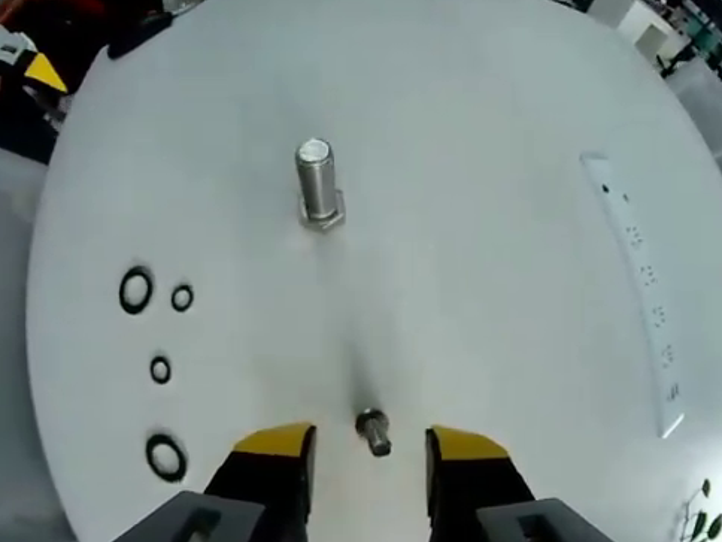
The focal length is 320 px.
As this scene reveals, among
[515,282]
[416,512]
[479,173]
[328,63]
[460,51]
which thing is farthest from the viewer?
[460,51]

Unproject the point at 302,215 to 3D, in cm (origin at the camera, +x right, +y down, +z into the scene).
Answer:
(-3.9, -3.7, 20.6)

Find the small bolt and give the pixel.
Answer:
(375, 430)

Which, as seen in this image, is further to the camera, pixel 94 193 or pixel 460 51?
pixel 460 51

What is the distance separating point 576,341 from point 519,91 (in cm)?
25.2

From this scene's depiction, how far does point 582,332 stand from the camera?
19.4cm

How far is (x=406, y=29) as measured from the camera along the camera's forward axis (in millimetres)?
288

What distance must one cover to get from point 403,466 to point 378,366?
0.213ft

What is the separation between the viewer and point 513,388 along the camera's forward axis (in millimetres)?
180

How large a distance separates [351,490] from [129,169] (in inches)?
11.99

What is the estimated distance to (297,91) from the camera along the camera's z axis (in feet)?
0.797

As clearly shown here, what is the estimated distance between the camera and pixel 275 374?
0.176 meters

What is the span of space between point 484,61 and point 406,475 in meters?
0.390

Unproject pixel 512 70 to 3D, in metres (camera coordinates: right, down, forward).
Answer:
(0.171, -0.230, 0.278)

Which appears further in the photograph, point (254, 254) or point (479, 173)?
point (479, 173)

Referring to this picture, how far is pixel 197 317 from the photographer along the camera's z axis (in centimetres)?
18.3

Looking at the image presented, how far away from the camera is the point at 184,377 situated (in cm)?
17.1

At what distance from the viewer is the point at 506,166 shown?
23.1 cm
